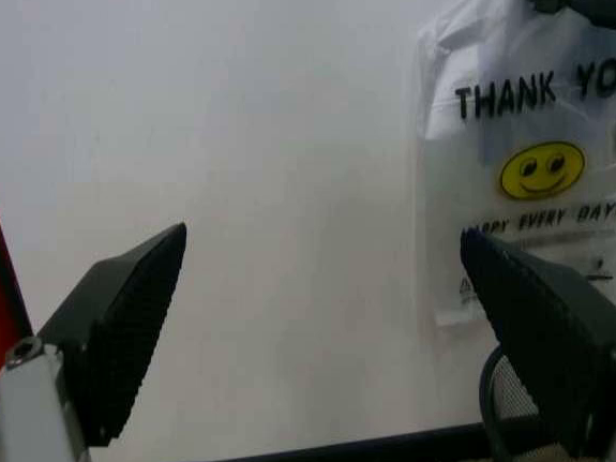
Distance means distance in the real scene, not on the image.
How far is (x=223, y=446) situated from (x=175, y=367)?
0.457 feet

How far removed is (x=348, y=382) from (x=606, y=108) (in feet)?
1.501

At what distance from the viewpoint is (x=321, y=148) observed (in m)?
0.503

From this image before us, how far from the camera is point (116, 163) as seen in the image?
20.13 inches

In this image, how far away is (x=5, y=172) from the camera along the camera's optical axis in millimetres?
516

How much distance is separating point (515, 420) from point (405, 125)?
0.400 meters

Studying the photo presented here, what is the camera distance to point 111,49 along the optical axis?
18.82 inches

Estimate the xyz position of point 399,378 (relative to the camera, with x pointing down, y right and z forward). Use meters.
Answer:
(0.182, 0.150, 0.574)

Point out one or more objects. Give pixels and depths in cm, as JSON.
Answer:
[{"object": "bag", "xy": [532, 190], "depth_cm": 49.0}]

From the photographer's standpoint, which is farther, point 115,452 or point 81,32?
point 115,452

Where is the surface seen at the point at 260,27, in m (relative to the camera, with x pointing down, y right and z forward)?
(-0.206, -0.063, 0.471)

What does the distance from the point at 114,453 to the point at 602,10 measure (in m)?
0.895

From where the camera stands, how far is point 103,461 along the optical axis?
2.037ft

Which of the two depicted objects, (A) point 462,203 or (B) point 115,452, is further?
(B) point 115,452

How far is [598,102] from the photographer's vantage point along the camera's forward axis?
18.35 inches

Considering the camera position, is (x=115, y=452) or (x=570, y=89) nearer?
(x=570, y=89)

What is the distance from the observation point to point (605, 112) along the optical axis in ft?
1.540

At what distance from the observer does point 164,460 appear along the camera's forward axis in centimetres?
61.6
